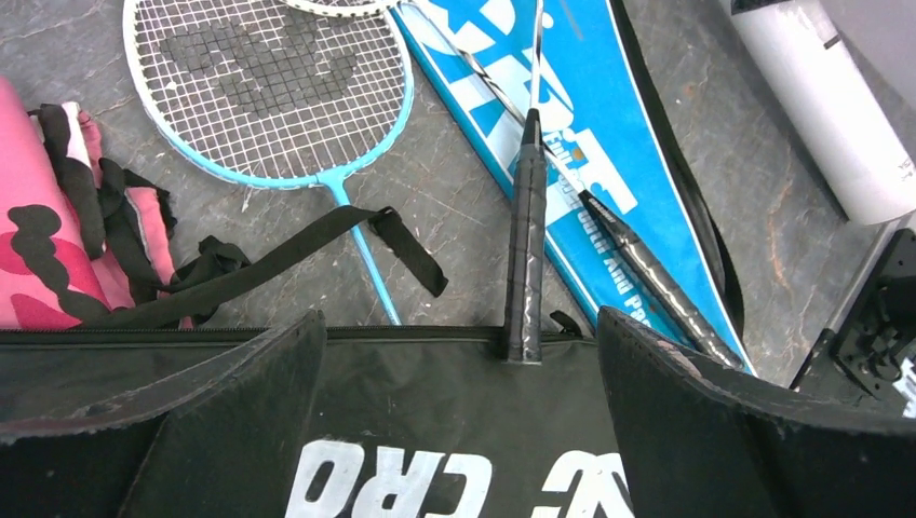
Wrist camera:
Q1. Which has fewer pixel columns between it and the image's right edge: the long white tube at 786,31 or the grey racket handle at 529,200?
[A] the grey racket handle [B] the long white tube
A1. B

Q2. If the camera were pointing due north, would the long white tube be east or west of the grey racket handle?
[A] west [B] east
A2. B

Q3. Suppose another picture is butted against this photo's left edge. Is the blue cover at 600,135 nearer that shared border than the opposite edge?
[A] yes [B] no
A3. B

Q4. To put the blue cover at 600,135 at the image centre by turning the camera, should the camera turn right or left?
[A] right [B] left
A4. A

